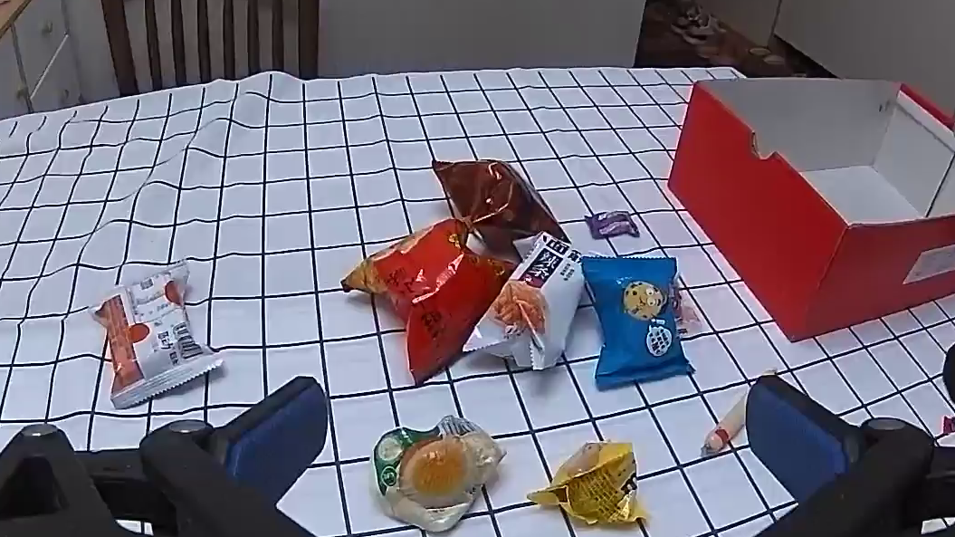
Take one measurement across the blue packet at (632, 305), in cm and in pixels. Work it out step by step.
Actual span ~ 7.8 cm
Opposite edges: (625, 257), (644, 381)
Apparent span = sqrt((644 - 625)**2 + (381 - 257)**2) = 125 px
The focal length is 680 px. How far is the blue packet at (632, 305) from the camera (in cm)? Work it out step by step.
Depth = focal length * actual span / apparent span = 680 * 7.8 / 125 = 42.4 cm
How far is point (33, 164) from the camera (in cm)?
49.9
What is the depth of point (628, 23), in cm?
150.3
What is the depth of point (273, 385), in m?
0.371
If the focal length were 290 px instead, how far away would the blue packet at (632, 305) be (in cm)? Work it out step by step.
Depth = focal length * actual span / apparent span = 290 * 7.8 / 125 = 18.1 cm
